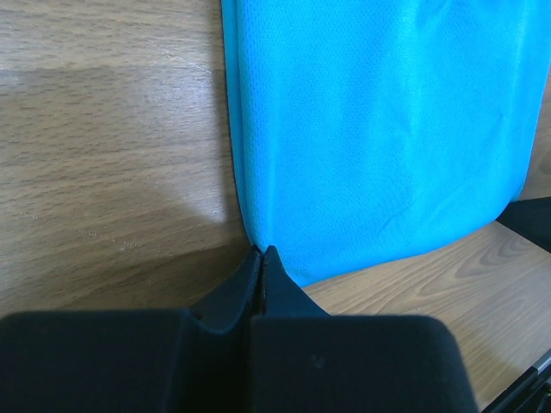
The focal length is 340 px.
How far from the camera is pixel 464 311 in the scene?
0.28 metres

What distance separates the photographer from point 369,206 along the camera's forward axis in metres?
0.17

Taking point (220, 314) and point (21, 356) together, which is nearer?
point (21, 356)

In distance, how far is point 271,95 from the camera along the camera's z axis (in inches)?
5.11

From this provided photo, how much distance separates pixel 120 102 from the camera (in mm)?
110

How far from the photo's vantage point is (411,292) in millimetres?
229

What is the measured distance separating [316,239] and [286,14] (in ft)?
0.31

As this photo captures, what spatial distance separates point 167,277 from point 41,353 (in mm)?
104

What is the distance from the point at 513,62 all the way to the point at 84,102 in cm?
24.5

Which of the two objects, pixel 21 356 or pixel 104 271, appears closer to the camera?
pixel 21 356

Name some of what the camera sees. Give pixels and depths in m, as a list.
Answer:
- teal t-shirt [379,130]: 0.163 m

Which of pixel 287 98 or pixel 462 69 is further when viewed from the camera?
pixel 462 69

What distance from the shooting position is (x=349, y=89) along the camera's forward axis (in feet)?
0.49

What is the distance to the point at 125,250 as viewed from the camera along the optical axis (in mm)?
122

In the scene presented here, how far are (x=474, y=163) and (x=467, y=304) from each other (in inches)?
5.12

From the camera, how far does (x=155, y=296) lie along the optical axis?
0.431 feet

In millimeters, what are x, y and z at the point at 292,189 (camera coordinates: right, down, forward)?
(6, -9, 146)

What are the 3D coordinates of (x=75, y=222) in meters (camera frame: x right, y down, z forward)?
(-0.067, 0.004, 0.111)
